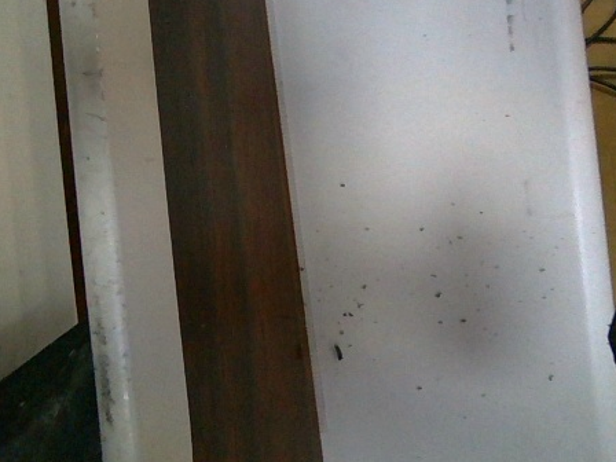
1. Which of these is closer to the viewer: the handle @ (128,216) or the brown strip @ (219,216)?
That would be the handle.
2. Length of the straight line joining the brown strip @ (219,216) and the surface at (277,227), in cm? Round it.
~5 cm
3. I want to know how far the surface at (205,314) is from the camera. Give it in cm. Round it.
It's roughly 18 cm from the lens.
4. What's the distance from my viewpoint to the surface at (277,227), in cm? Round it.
The surface at (277,227) sits about 24 cm away.
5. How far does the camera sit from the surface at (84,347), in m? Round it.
0.08 m.
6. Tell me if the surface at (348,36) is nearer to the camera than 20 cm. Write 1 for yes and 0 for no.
0
